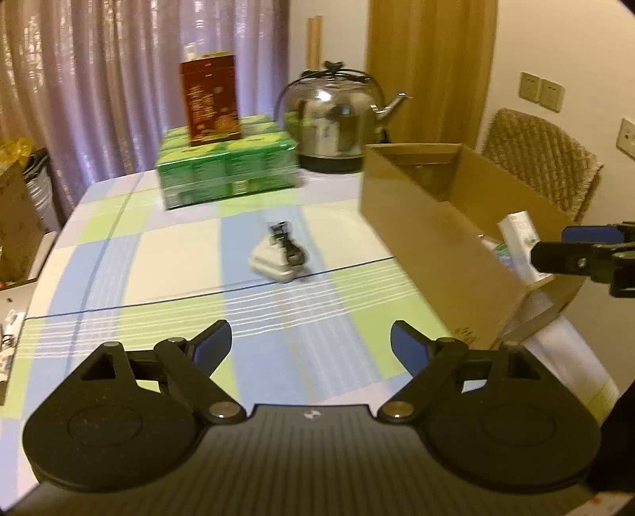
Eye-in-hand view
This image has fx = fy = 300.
measured depth of the tabletop at x=118, y=254:
412 mm
Euclidean the cardboard box at x=420, y=234–the tabletop at x=118, y=254:
454 mm
the cardboard box at x=420, y=234 distance from viewpoint:
345 mm
distant one of the spot at pixel x=427, y=296, the spot at pixel x=353, y=186:
the spot at pixel x=353, y=186
distance from camera to the spot at pixel x=168, y=297:
355 mm
distance from the spot at pixel x=384, y=310 to the spot at pixel x=353, y=186:
320 mm
depth of the spot at pixel x=143, y=481:
34 mm
depth at the spot at pixel x=384, y=310:
351 mm
